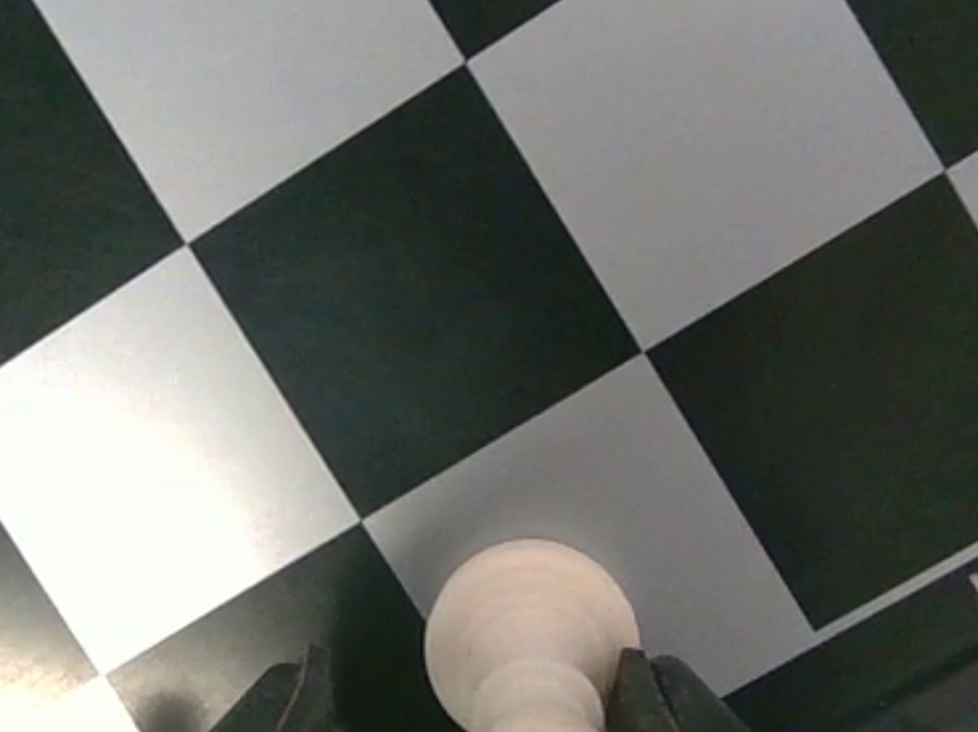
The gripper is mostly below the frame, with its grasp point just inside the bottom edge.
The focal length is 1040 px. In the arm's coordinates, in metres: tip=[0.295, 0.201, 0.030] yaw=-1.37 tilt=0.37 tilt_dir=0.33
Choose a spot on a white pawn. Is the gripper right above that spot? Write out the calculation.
White pawn: pixel (527, 630)
Spot straight below the gripper: (474, 714)
Error right in the image ≈ 0.005 m
Error up in the image ≈ 0.009 m
Image right, in the arm's axes = (cos(yaw), sin(yaw)) = (cos(-1.37), sin(-1.37)) = (0.199, -0.980)
Image up, in the arm's axes = (-sin(yaw), cos(yaw)) = (0.980, 0.199)
Move = error right * image right + error up * image up = 0.005 * (0.199, -0.980) + 0.009 * (0.980, 0.199) = (0.010, -0.003) m
Target = tip + move = (0.295, 0.201) + (0.010, -0.003) = (0.305, 0.198) m
Length of the move = sqrt(0.010^2 + (-0.003)^2) = 0.010 m
Lined up (within 0.02 m)? 0.010 < 0.02, so yes
